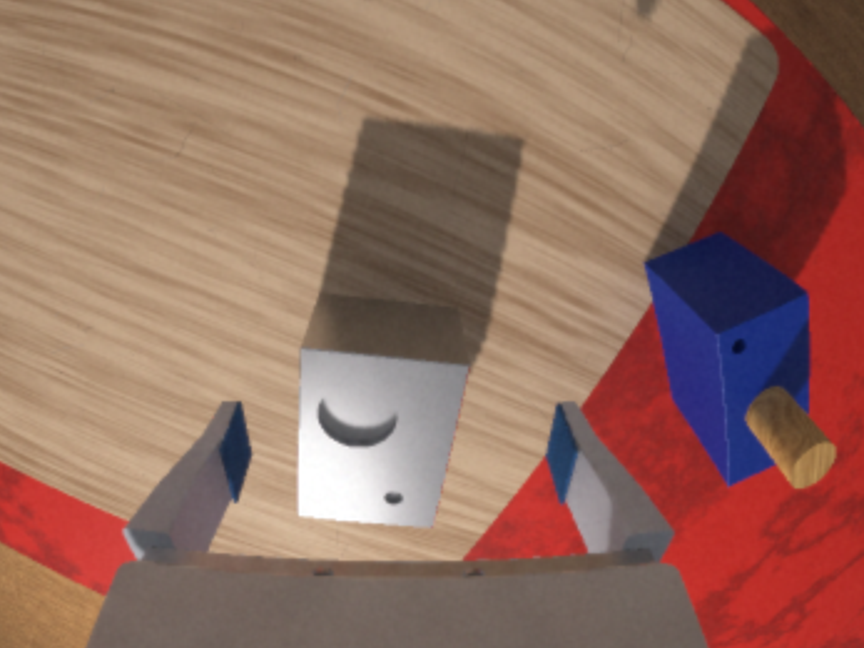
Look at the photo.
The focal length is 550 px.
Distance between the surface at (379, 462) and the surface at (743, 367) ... 15.9 cm
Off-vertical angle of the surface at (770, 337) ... 90°
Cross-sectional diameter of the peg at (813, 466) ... 2.3 cm
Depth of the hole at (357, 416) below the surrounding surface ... 0.5 cm
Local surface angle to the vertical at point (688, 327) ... 0°
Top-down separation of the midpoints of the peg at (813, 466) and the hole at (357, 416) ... 17.7 cm
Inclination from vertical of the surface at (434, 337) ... 0°
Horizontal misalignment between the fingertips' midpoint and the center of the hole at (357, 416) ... 3.1 cm
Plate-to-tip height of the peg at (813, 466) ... 3.9 cm
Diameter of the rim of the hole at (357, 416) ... 3.3 cm
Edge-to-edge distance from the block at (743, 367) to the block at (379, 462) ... 9.5 cm
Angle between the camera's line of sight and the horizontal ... 63°
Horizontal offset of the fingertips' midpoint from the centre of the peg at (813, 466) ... 15.9 cm
